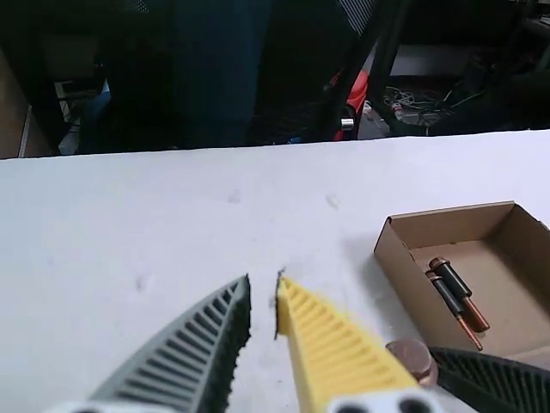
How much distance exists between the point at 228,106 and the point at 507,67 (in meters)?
2.238

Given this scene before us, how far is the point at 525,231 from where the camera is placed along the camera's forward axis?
1.336 feet

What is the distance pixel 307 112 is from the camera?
2.756 feet

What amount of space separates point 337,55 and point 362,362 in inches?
28.37

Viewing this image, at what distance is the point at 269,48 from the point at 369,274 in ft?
1.327

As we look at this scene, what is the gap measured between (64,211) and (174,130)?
216mm

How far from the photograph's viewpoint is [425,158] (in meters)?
0.560

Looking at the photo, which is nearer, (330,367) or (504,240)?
(330,367)

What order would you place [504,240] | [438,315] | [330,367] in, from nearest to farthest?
[330,367] < [438,315] < [504,240]

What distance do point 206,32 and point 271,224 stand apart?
255 mm

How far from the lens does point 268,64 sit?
64.8 cm

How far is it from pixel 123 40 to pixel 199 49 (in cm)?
15.9

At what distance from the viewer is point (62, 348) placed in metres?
0.300

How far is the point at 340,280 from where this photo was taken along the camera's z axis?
37.6cm

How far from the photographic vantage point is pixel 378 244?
393mm

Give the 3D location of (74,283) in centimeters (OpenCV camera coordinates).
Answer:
(-17.9, 6.7, 34.5)

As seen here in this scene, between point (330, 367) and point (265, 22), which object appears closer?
point (330, 367)

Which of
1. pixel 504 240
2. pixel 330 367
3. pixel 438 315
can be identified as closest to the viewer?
pixel 330 367

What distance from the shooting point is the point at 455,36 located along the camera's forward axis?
7.997 feet

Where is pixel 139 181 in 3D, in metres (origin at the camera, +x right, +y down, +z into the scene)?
(-0.162, -0.031, 0.460)

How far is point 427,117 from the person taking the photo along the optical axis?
262.6 centimetres

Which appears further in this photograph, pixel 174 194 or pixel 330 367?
pixel 174 194

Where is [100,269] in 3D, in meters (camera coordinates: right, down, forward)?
(-0.163, 0.057, 0.359)
